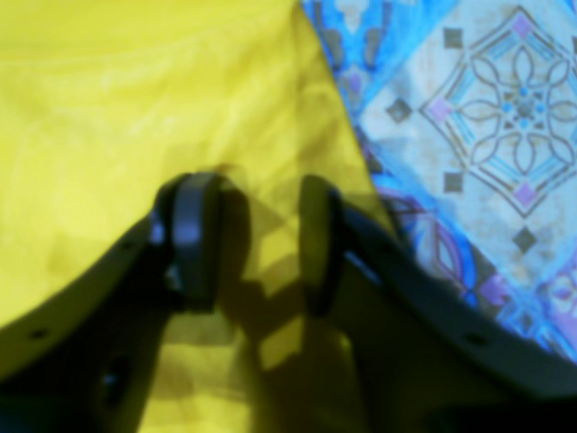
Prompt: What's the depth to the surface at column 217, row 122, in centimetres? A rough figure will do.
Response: 12 cm

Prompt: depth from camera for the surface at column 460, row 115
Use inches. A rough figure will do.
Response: 5 in

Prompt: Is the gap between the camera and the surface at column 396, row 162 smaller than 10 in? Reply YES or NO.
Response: YES

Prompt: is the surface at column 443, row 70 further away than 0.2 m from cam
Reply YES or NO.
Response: NO

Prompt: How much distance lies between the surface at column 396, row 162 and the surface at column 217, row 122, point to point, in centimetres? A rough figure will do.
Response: 7 cm

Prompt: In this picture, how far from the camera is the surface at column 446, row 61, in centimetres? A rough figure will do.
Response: 13 cm

